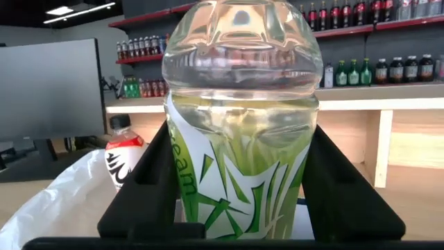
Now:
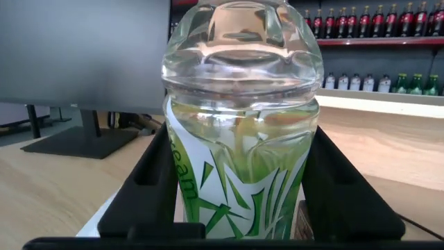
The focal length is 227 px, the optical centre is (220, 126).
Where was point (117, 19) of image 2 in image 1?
[53, 61]
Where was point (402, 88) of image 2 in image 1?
[342, 73]
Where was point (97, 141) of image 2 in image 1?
[54, 164]
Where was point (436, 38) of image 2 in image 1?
[361, 27]
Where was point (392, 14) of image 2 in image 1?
[323, 10]
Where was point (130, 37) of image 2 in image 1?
[66, 75]
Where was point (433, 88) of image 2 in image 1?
[367, 70]
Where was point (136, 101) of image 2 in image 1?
[79, 126]
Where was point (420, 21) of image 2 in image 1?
[345, 13]
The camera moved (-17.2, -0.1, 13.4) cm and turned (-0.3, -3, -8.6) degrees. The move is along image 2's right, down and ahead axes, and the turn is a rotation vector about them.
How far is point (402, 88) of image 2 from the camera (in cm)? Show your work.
Same point in image 1: (342, 73)
Lens distortion: small
Without the rotation = (342, 73) rotated by (0.3, 3, 8.6) degrees = (365, 90)
Disparity in x = 365 − 402 = -37 px
Pixels from centre = 365 − 220 = 145 px
Depth = (focal length × move right − pixels from centre × move ahead) / disparity = (227 × (-17.2) − 145 × 13.4) / (-37) = (-3904.4 − 1943) / (-37) = -5847.4 / (-37) = 158.0 cm
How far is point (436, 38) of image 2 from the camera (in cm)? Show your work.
Same point in image 1: (361, 27)
Lens distortion: small
Without the rotation = (361, 27) rotated by (0.3, 3, 8.6) degrees = (392, 46)
Disparity in x = 392 − 436 = -44 px
Pixels from centre = 392 − 220 = 172 px
Depth = (focal length × move right − pixels from centre × move ahead) / disparity = (227 × (-17.2) − 172 × 13.4) / (-44) = (-3904.4 − 2304.8) / (-44) = -6209.2 / (-44) = 141.1 cm
